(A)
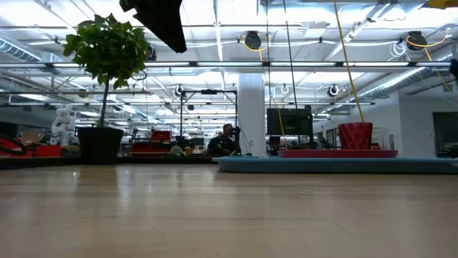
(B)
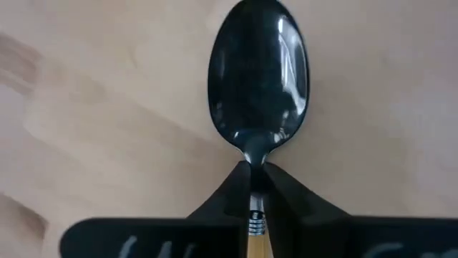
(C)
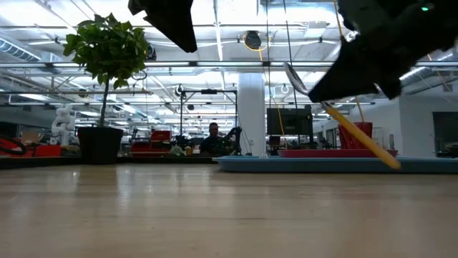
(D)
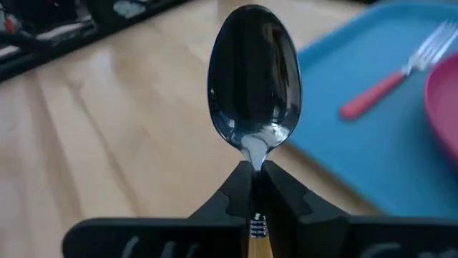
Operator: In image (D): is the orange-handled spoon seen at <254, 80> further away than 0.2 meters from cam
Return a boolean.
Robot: false
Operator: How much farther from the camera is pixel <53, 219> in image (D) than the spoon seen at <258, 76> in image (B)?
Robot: 0.123 meters
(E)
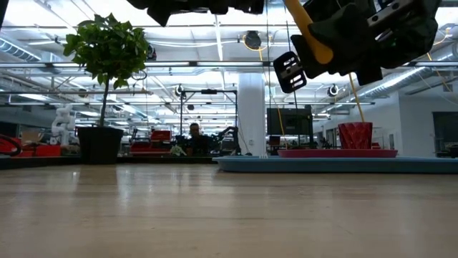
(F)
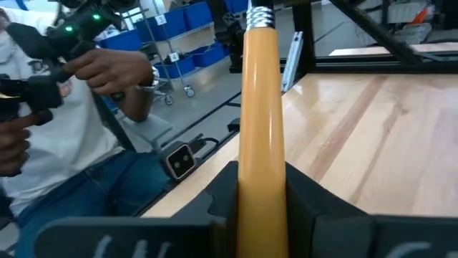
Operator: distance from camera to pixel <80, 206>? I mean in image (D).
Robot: 0.227 meters
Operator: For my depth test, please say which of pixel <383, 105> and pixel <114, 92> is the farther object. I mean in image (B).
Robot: pixel <114, 92>
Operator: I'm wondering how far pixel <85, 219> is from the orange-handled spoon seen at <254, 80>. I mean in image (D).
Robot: 0.213 meters
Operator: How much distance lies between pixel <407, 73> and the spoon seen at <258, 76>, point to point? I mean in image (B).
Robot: 0.060 meters
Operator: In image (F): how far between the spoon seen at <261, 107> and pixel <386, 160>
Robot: 0.267 meters
